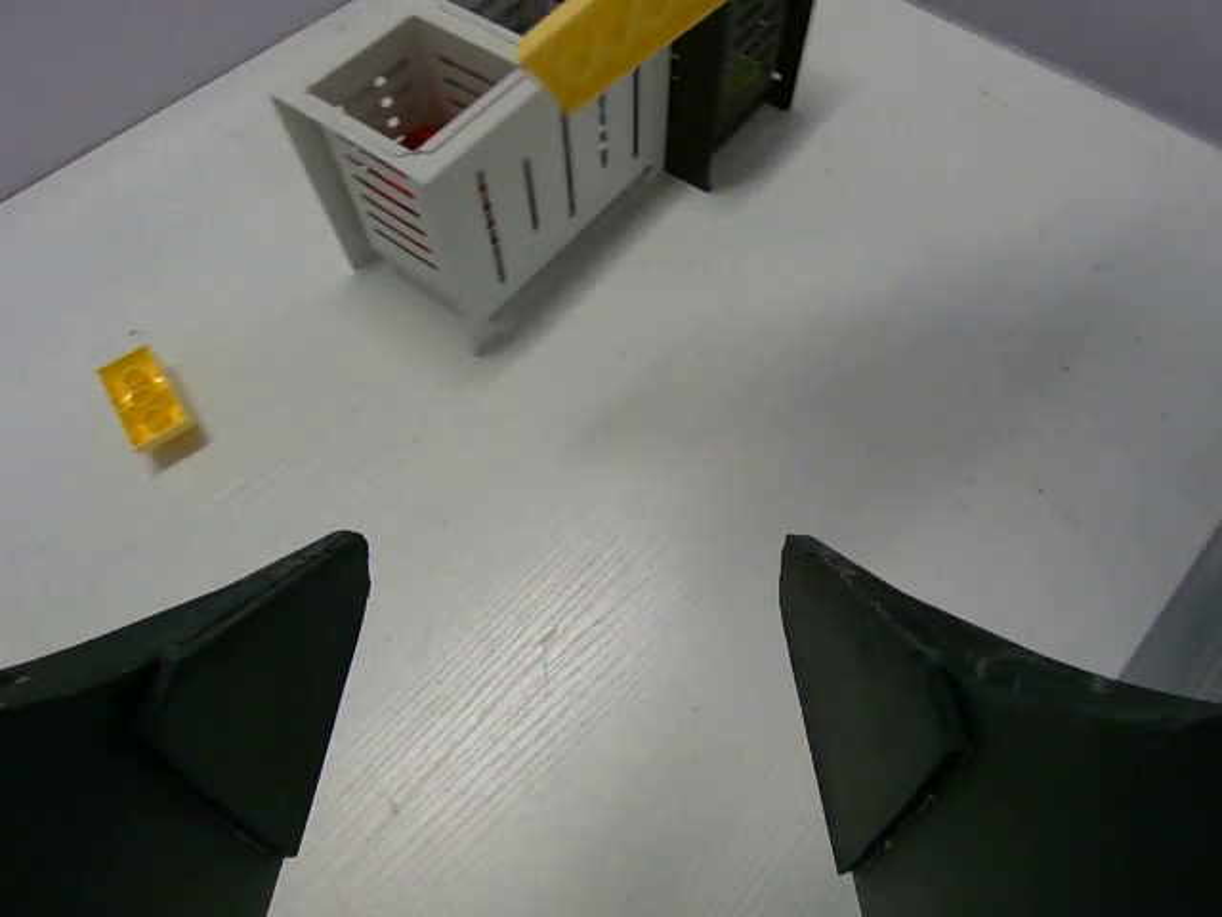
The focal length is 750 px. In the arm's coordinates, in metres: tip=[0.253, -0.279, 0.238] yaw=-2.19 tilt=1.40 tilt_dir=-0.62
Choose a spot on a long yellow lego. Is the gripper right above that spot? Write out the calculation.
Long yellow lego: at (587, 42)
Spot straight below the gripper: (591, 740)
Error right in the picture ≈ 0.001 m
Error up in the picture ≈ 0.211 m
Picture right, in the arm's axes = (cos(yaw), sin(yaw)) = (cos(-2.19), sin(-2.19)) = (-0.580, -0.814)
Picture up, in the arm's axes = (-sin(yaw), cos(yaw)) = (0.814, -0.580)
Move = error right · picture right + error up · picture up = 0.001 · (-0.580, -0.814) + 0.211 · (0.814, -0.580) = (0.171, -0.123) m
Target = tip + move = (0.253, -0.279) + (0.171, -0.123) = (0.424, -0.402) m
Distance to move = √(0.171² + (-0.123)²) = 0.211 m
Lined up (within 0.02 m)? 0.211 ≥ 0.02, so no
